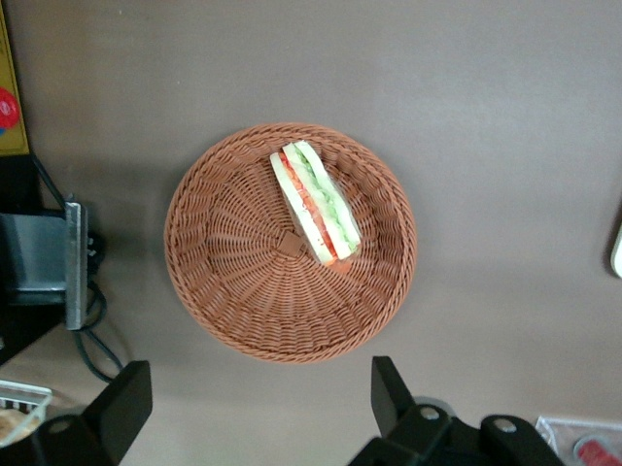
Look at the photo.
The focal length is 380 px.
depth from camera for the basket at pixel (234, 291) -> Depth: 49.8 centimeters.
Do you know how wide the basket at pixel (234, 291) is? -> Maybe 29.1 centimeters.
